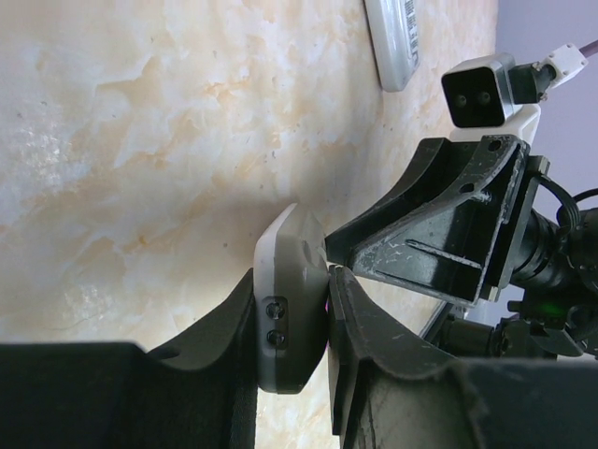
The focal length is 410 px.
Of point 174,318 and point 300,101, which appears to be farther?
point 300,101

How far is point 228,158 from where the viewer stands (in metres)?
0.193

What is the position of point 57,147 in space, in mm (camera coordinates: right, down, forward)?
(-78, -25, 130)

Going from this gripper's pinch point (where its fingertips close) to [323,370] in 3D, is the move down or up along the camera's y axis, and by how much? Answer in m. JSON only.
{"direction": "down", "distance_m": 0.091}

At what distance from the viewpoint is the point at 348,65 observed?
0.272 m

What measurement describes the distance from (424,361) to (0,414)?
0.213ft

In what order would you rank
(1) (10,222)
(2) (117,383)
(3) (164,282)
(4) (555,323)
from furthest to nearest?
1. (4) (555,323)
2. (3) (164,282)
3. (1) (10,222)
4. (2) (117,383)

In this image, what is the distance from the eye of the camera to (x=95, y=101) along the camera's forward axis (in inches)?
5.45

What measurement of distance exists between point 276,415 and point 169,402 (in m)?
0.245

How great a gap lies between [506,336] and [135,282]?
1.535ft

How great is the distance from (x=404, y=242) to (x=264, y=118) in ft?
0.320

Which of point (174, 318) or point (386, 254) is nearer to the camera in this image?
point (174, 318)

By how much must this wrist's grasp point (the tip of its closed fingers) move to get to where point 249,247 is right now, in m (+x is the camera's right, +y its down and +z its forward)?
(-0.026, -0.007, 0.066)

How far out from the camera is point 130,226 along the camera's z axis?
0.510ft

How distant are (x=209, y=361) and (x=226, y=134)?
139 millimetres

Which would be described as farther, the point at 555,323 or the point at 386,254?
the point at 555,323

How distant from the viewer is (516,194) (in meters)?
0.228

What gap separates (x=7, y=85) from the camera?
0.383 ft

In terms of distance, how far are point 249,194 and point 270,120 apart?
0.136ft

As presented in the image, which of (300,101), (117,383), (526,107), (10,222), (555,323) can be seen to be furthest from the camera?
(555,323)

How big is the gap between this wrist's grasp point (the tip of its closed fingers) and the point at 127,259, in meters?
0.068

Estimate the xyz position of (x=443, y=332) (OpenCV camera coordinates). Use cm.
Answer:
(19.1, 14.3, 53.2)

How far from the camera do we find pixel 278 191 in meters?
0.229

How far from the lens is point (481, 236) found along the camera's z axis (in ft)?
0.745

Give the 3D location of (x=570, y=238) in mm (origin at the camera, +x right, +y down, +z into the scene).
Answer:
(183, 10, 269)

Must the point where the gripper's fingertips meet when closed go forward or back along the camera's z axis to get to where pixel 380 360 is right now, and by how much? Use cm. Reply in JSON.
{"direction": "back", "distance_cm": 7.5}

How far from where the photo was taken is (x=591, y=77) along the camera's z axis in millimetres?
614
